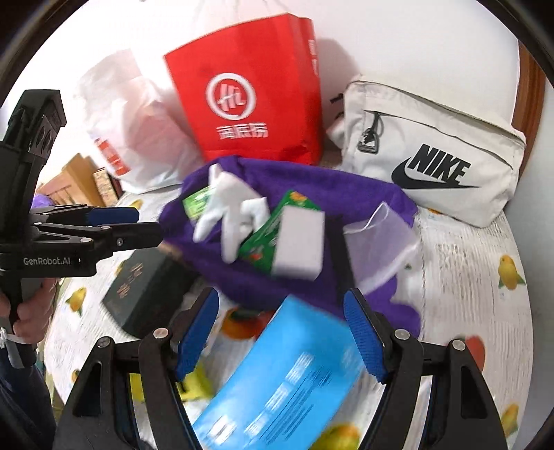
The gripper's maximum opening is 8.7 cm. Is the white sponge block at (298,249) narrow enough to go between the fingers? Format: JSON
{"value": true}
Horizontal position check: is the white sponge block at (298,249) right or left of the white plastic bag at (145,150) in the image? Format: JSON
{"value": "right"}
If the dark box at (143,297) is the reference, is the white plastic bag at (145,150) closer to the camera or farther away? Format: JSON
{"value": "farther"}
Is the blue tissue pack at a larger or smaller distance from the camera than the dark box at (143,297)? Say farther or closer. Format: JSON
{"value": "closer"}
